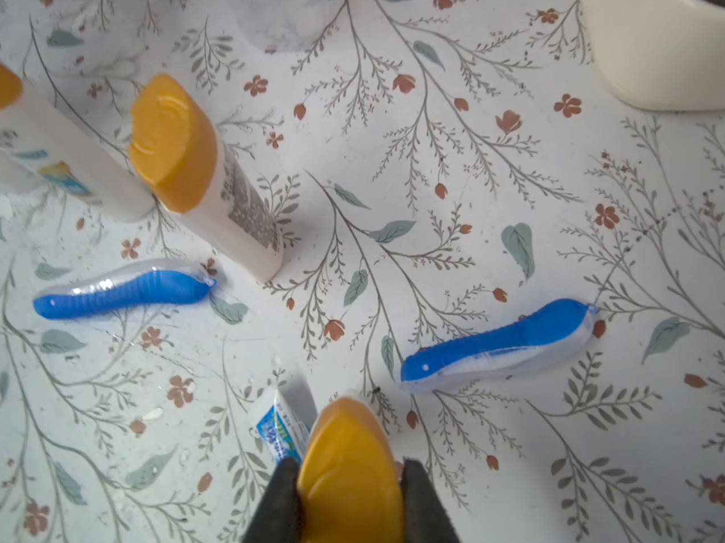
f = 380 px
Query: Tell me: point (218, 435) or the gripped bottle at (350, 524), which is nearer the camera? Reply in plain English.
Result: Looks like the gripped bottle at (350, 524).
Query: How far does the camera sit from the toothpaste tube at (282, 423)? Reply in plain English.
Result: Depth: 8 inches.
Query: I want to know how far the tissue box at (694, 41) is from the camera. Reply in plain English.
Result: Roughly 8 inches.
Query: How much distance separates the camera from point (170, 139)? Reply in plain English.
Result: I'd estimate 5 inches.
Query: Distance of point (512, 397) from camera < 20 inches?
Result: yes
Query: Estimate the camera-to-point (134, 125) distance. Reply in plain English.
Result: 5 inches.
